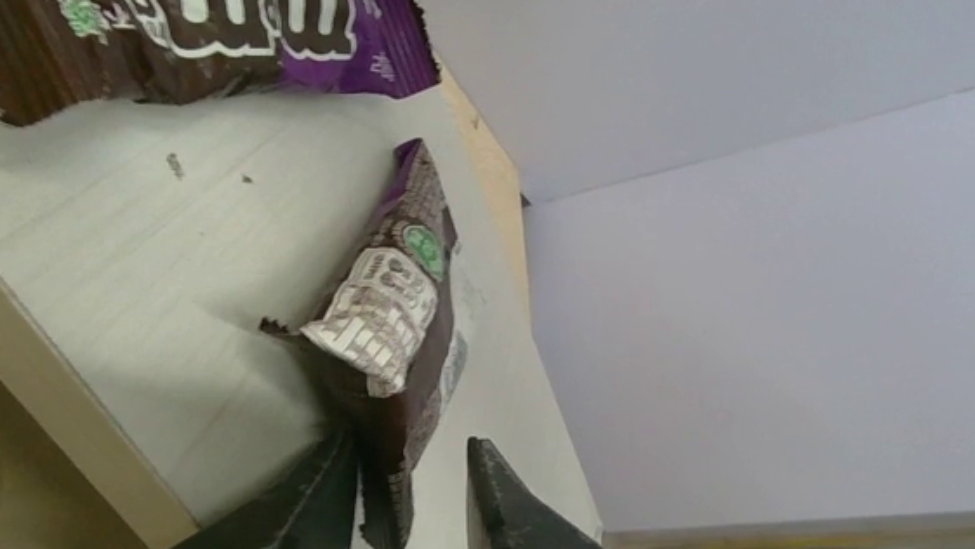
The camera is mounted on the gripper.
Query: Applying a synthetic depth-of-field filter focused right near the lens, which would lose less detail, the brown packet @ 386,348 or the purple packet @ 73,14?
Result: The purple packet
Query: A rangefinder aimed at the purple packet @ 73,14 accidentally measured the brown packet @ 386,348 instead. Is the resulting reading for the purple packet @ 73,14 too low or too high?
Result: Too high
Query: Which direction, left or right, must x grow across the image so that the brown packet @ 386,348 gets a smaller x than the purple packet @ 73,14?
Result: Left
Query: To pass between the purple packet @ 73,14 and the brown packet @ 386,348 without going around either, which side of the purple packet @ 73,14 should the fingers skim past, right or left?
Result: Right
